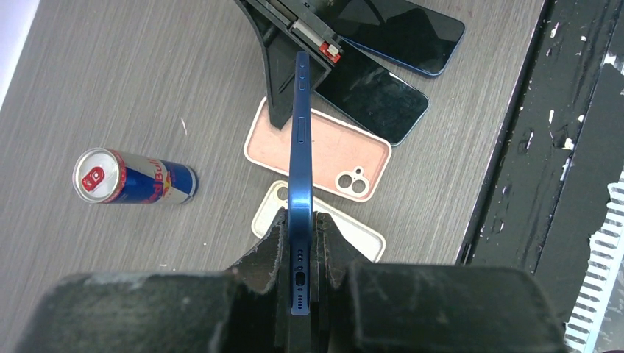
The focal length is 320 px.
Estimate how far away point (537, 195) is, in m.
0.330
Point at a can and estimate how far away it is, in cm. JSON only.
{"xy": [118, 176], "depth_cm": 29.0}
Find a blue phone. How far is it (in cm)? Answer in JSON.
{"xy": [299, 179], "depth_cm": 10.4}
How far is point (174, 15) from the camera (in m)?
0.449
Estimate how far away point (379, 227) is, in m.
0.363
